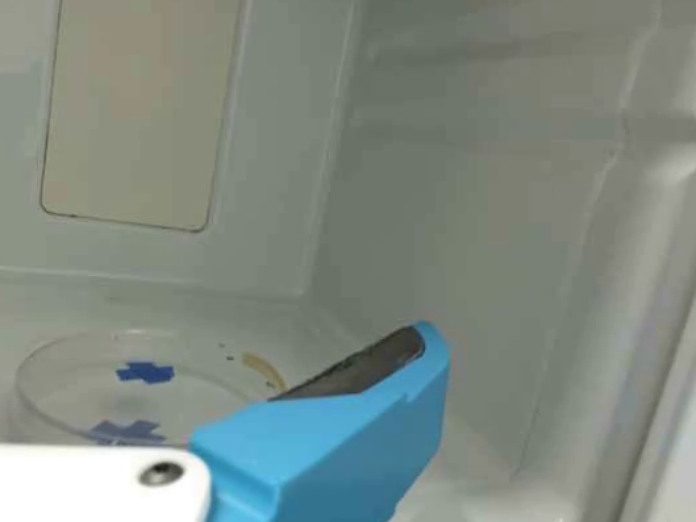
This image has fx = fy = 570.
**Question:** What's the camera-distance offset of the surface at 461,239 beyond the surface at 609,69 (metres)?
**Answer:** 0.070 m

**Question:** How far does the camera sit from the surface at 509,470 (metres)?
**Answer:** 0.235 m

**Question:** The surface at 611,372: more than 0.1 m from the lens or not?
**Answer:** yes

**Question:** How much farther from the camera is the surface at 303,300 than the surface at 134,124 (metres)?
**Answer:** 0.067 m

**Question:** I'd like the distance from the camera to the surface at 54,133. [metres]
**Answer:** 0.353 m

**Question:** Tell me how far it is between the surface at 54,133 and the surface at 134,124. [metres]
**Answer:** 0.047 m

